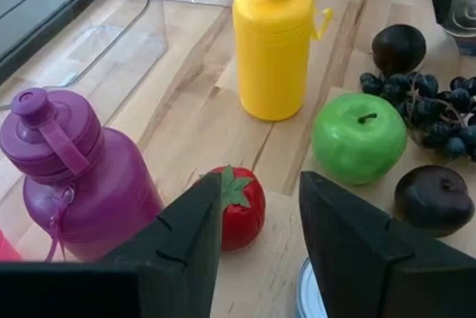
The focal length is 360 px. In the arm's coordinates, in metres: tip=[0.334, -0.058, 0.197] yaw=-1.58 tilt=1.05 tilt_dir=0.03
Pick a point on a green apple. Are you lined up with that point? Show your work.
Green apple: pixel (359, 128)
Spot straight below the gripper: below the picture
Offset right in the picture: about 0.088 m
Offset up in the picture: about 0.136 m
Picture right, in the arm's axes = (cos(yaw), sin(yaw)) = (cos(-1.58), sin(-1.58)) = (-0.009, -1.000)
Picture up, in the arm's axes = (-sin(yaw), cos(yaw)) = (1.000, -0.009)
Move = offset right * picture right + offset up * picture up = 0.088 * (-0.009, -1.000) + 0.136 * (1.000, -0.009) = (0.135, -0.089) m
New position = tip + move = (0.334, -0.058) + (0.135, -0.089) = (0.469, -0.147) m
Length of the move = sqrt(0.135^2 + (-0.089)^2) = 0.162 m
Lined up (within 0.02 m)? 0.162 >= 0.02, so no
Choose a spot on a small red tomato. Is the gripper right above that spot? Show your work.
Small red tomato: pixel (243, 192)
Spot straight below the gripper: below the picture
Offset right in the picture: about -0.011 m
Offset up in the picture: about 0.084 m
Picture right, in the arm's axes = (cos(yaw), sin(yaw)) = (cos(-1.58), sin(-1.58)) = (-0.009, -1.000)
Picture up, in the arm's axes = (-sin(yaw), cos(yaw)) = (1.000, -0.009)
Move = offset right * picture right + offset up * picture up = -0.011 * (-0.009, -1.000) + 0.084 * (1.000, -0.009) = (0.084, 0.010) m
New position = tip + move = (0.334, -0.058) + (0.084, 0.010) = (0.418, -0.048) m
Length of the move = sqrt(0.084^2 + 0.010^2) = 0.085 m
Lined up (within 0.02 m)? 0.085 >= 0.02, so no
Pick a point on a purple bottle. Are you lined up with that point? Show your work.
Purple bottle: pixel (93, 202)
Spot straight below the gripper: below the picture
Offset right in the picture: about -0.089 m
Offset up in the picture: about 0.037 m
Picture right, in the arm's axes = (cos(yaw), sin(yaw)) = (cos(-1.58), sin(-1.58)) = (-0.009, -1.000)
Picture up, in the arm's axes = (-sin(yaw), cos(yaw)) = (1.000, -0.009)
Move = offset right * picture right + offset up * picture up = -0.089 * (-0.009, -1.000) + 0.037 * (1.000, -0.009) = (0.038, 0.089) m
New position = tip + move = (0.334, -0.058) + (0.038, 0.089) = (0.372, 0.031) m
Length of the move = sqrt(0.038^2 + 0.089^2) = 0.097 m
Lined up (within 0.02 m)? 0.097 >= 0.02, so no
